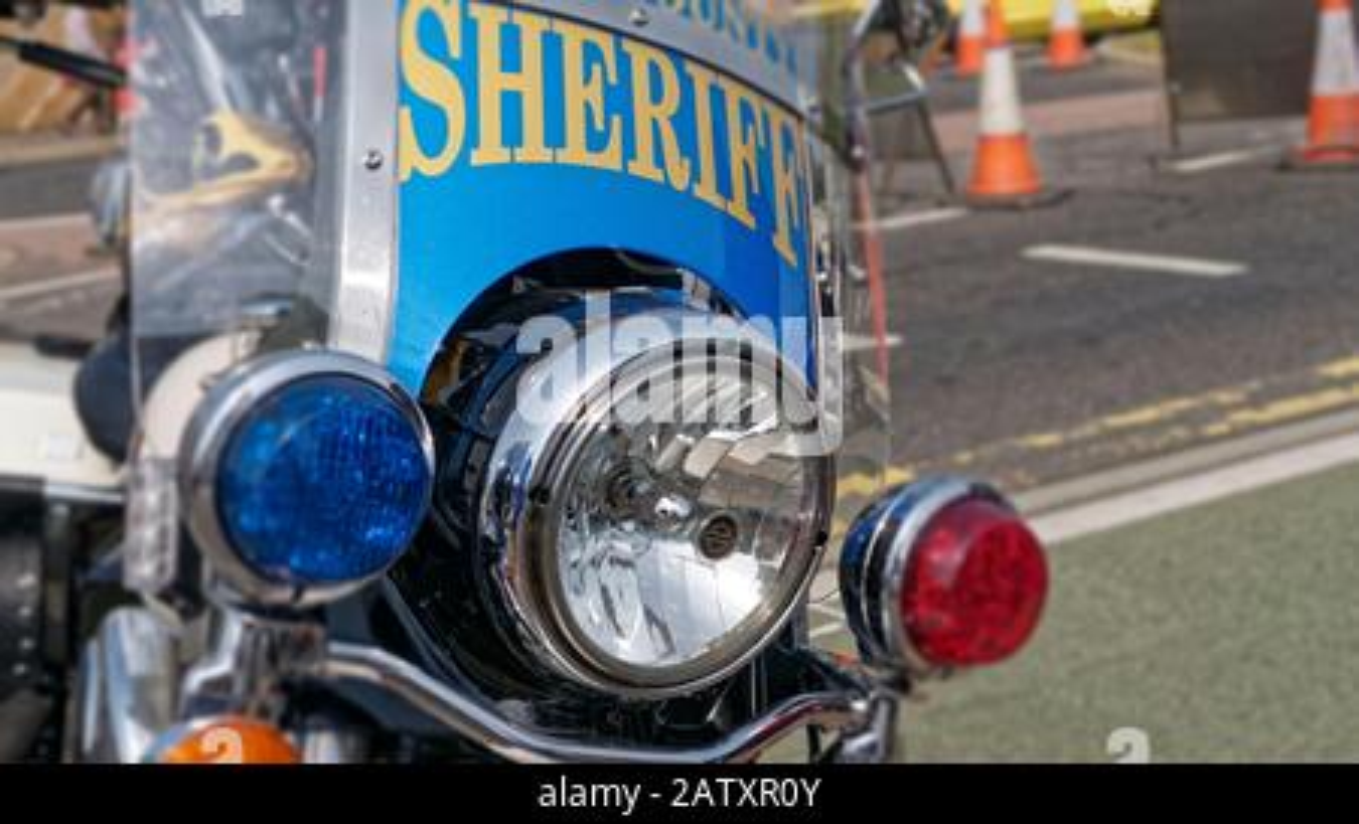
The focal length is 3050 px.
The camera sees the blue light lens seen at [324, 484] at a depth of 1.51 meters.
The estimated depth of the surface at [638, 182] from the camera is 1.69 meters.
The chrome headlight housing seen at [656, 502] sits 1.64 meters from the camera.
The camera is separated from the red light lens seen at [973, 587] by 1.69 meters.
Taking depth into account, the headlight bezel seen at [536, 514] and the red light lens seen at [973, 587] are 0.27 meters apart.
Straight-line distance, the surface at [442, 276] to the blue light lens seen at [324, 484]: 0.19 meters.
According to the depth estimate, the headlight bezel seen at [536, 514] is 1.57 meters from the camera.
